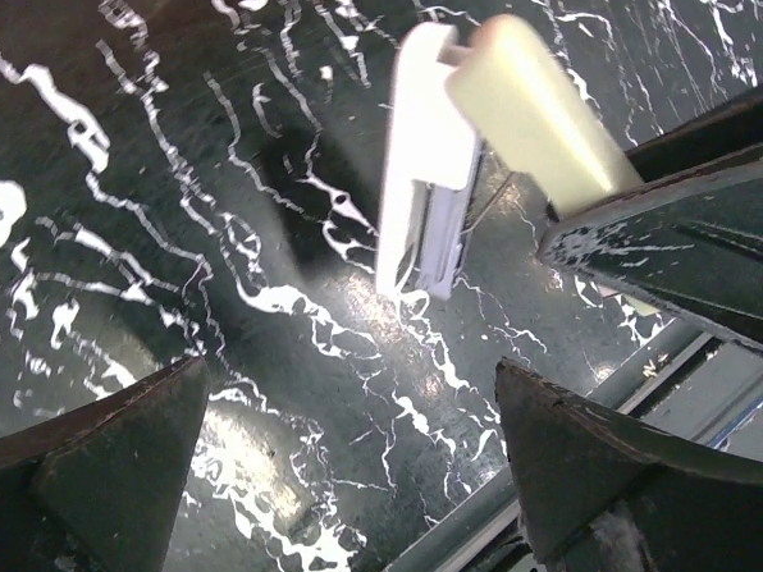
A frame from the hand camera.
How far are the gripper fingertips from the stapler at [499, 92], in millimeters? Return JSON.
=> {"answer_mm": 90}
